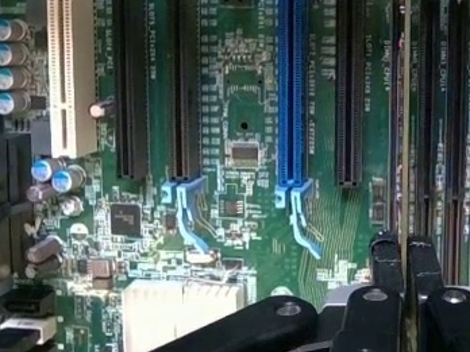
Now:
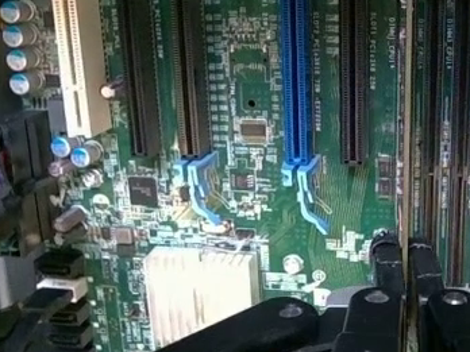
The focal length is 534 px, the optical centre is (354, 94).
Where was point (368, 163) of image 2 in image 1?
[361, 187]
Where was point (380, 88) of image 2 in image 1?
[374, 110]
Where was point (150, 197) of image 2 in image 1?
[133, 226]
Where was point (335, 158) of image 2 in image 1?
[328, 182]
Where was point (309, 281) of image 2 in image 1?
hidden
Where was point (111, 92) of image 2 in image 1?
[100, 111]
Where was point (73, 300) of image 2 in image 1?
[40, 341]
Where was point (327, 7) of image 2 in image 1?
[324, 29]
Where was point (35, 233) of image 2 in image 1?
[6, 265]
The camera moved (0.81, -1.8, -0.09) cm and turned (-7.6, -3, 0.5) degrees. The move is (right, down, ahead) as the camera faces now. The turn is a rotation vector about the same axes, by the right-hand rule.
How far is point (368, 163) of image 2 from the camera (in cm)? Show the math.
In image 1: (361, 187)
Lens distortion: small
Corrected for the turn = (361, 187) rotated by (7.6, 3, -0.5) degrees = (389, 115)
Disparity in y = 115 - 163 = -48 px
Pixels from centre = 115 - 94 = 21 px
Depth = (focal length * move down - pixels from centre * move ahead) / disparity = (534 * (-1.8) - 21 * (-0.09)) / (-48) = (-961.2 - (-1.89)) / (-48) = -959.31 / (-48) = 20.0 cm
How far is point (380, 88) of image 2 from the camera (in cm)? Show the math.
In image 1: (374, 110)
Lens distortion: small
Corrected for the turn = (374, 110) rotated by (7.6, 3, -0.5) degrees = (402, 39)
Disparity in y = 39 - 88 = -49 px
Pixels from centre = 39 - 94 = -55 px
Depth = (focal length * move down - pixels from centre * move ahead) / disparity = (534 * (-1.8) - (-55) * (-0.09)) / (-49) = (-961.2 - 4.95) / (-49) = -966.15 / (-49) = 19.7 cm
